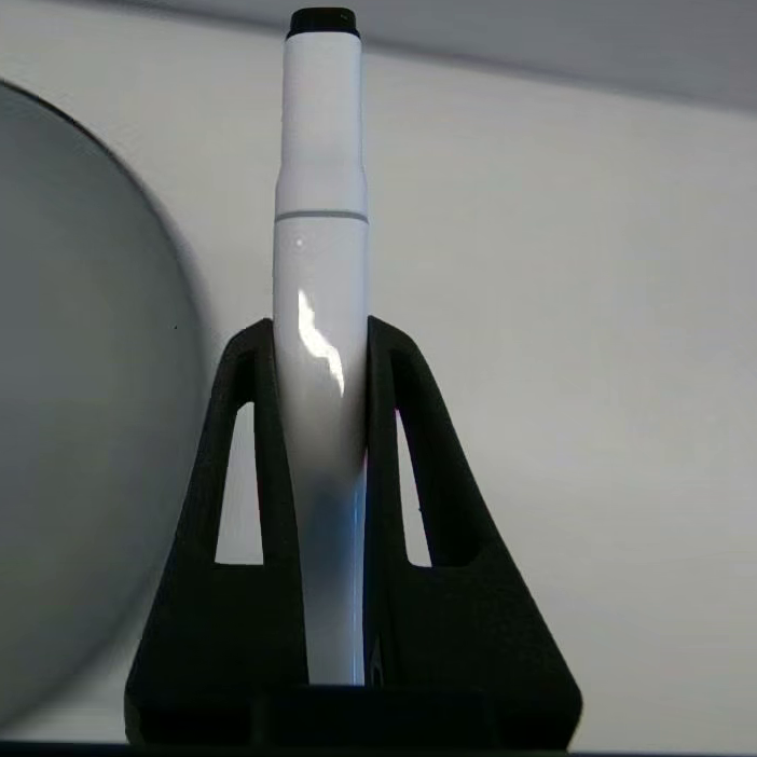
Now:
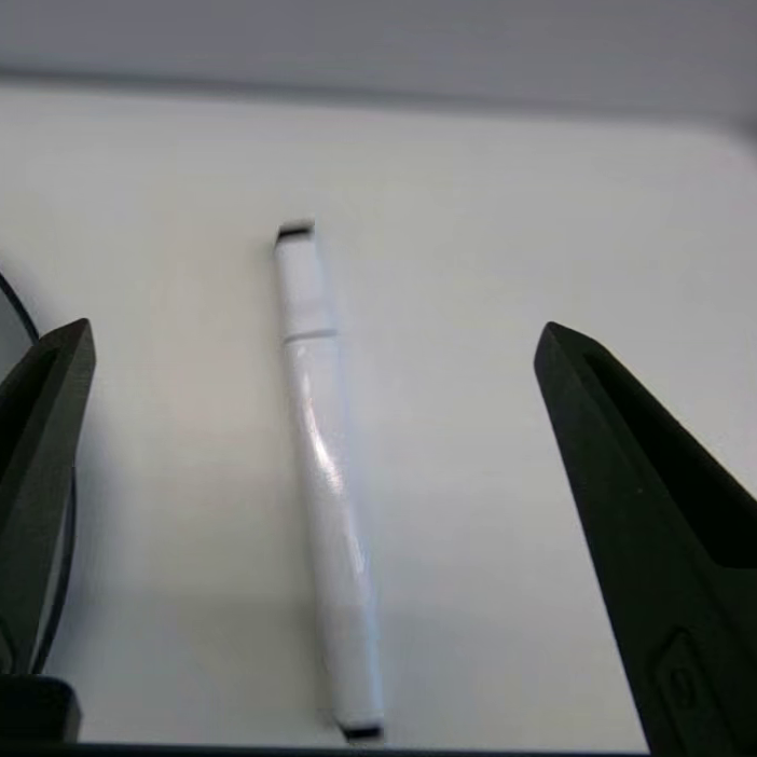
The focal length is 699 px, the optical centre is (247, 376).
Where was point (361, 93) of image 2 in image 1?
[459, 53]
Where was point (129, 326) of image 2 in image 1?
[230, 251]
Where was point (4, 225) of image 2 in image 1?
[118, 145]
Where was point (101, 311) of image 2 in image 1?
[206, 235]
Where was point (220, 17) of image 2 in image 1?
out of view
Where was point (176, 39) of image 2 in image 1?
out of view
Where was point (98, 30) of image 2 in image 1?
out of view
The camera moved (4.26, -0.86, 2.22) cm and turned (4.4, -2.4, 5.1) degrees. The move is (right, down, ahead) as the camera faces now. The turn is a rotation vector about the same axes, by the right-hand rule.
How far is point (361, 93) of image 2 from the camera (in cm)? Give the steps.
In image 1: (459, 53)
Lens distortion: small
Without the rotation = (459, 53) rotated by (-4.4, 2.4, -5.1) degrees = (457, 94)
Disparity in x = 457 − 361 = 96 px
Pixels from centre = 457 − 247 = 210 px
Depth = (focal length × move right − pixels from centre × move ahead) ÷ disparity = (699 × 4.26 − 210 × 2.22) ÷ 96 = (2977.74 − 466.2) ÷ 96 = 2511.54 ÷ 96 = 26.2 cm
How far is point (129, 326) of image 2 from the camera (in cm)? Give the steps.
In image 1: (230, 251)
Lens distortion: small
Without the rotation = (230, 251) rotated by (-4.4, 2.4, -5.1) degrees = (251, 306)
Disparity in x = 251 − 129 = 122 px
Pixels from centre = 251 − 247 = 4 px
Depth = (focal length × move right − pixels from centre × move ahead) ÷ disparity = (699 × 4.26 − 4 × 2.22) ÷ 122 = (2977.74 − 8.88) ÷ 122 = 2968.86 ÷ 122 = 24.3 cm
